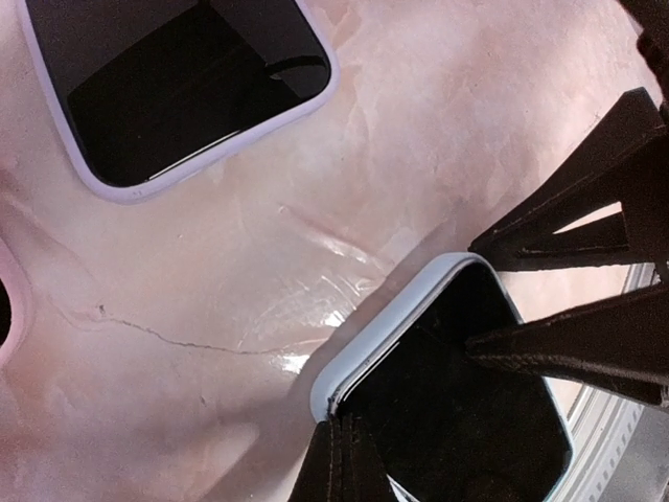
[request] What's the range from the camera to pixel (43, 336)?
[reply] About 69 millimeters
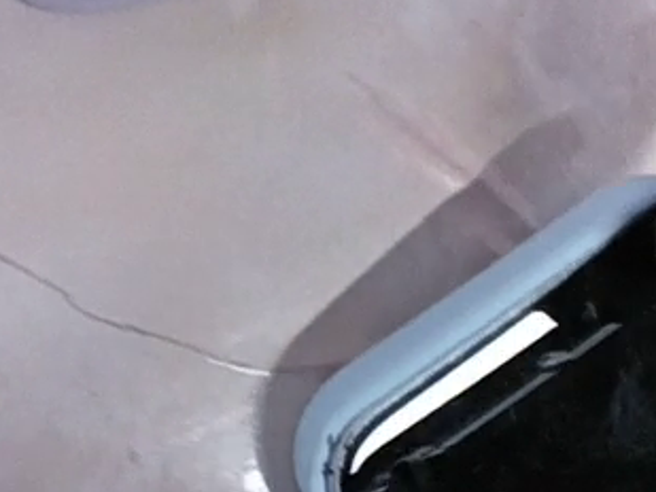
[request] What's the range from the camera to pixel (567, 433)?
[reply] About 99 millimeters
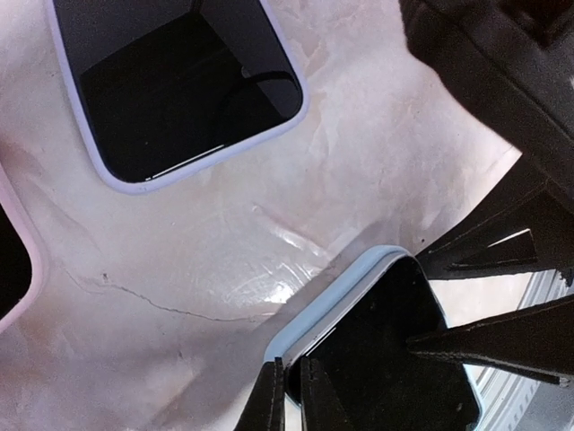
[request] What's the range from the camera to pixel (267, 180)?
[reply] About 105 millimeters
